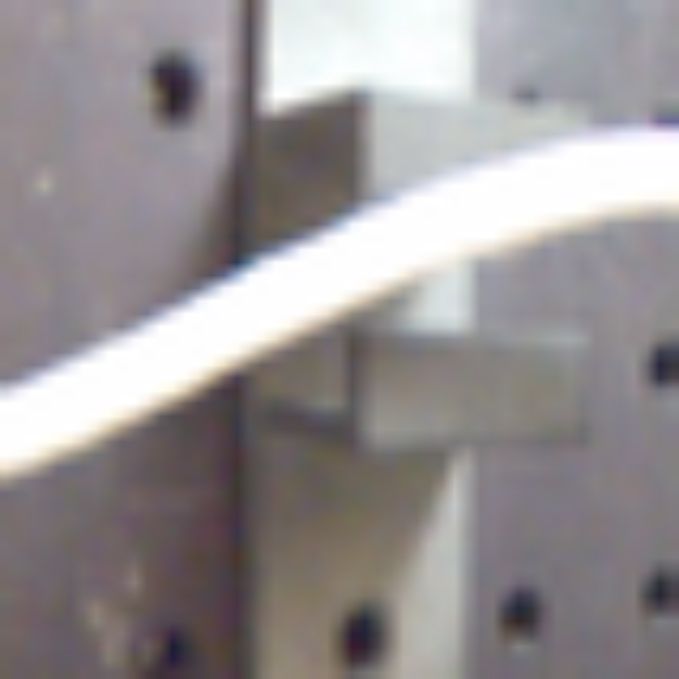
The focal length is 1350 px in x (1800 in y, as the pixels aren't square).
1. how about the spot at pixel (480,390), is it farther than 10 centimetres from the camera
Yes
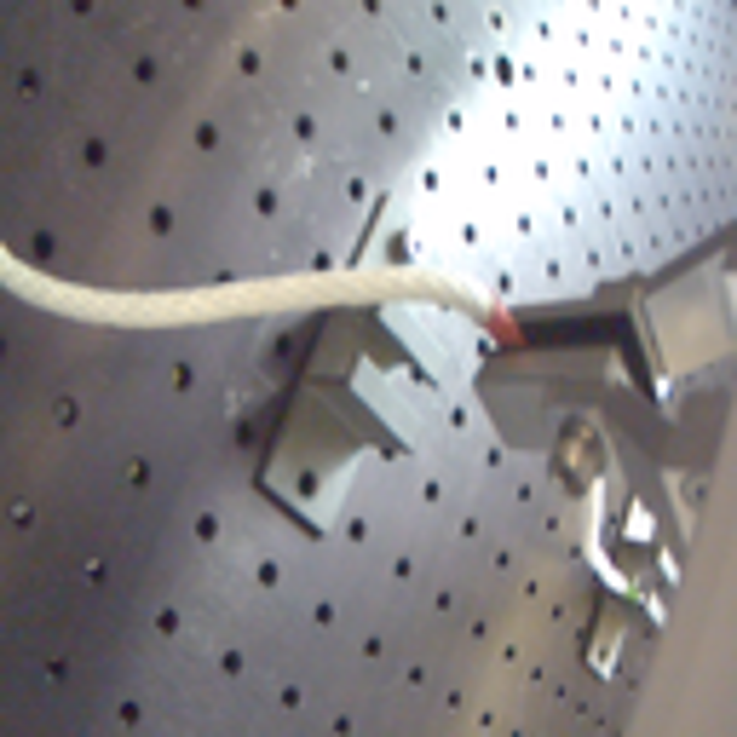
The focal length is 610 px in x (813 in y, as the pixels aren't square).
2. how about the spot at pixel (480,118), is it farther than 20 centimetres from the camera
Yes
